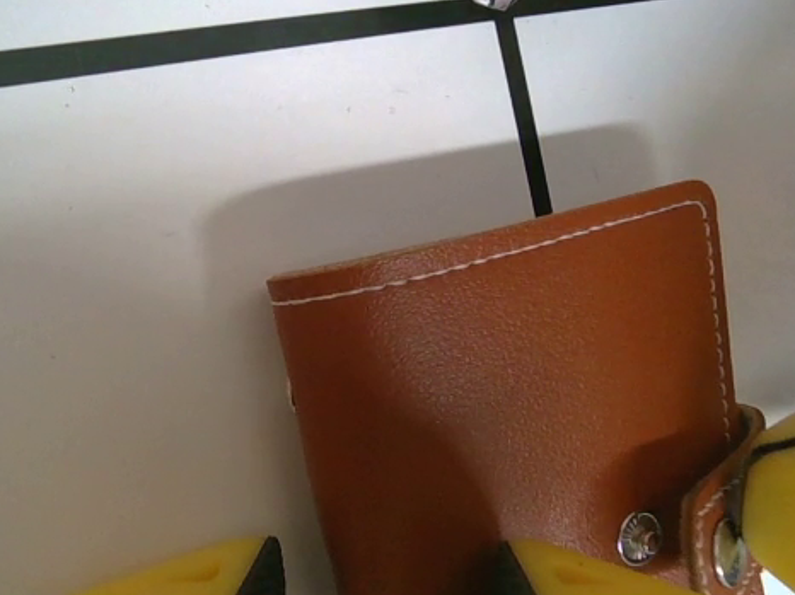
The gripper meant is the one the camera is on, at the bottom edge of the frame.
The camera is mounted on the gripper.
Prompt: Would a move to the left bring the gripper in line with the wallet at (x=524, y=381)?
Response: No.

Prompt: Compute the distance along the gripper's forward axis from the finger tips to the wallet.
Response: 0.010 meters.

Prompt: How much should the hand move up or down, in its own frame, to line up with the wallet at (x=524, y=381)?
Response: Up: 0.025 meters.

